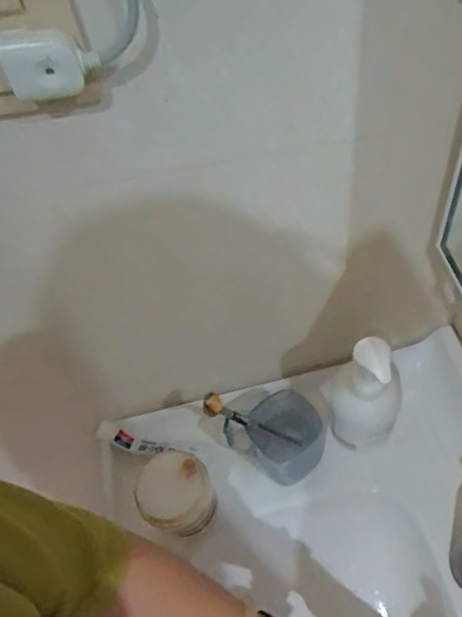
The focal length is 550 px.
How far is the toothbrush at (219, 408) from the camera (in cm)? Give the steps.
Edges: (205, 395), (297, 445)
Actual size across the view ~ 11.5 cm
Size in pixels = sqrt((297 - 205)**2 + (445 - 395)**2) = 105 px
Depth = focal length * actual size / size in pixels = 550 * 11.5 / 105 = 60.2 cm
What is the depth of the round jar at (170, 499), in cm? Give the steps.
Edges: (177, 451), (177, 536)
Actual size across the view ~ 9.0 cm
Size in pixels = 536 - 451 = 85 px
Depth = focal length * actual size / size in pixels = 550 * 9.0 / 85 = 58.2 cm
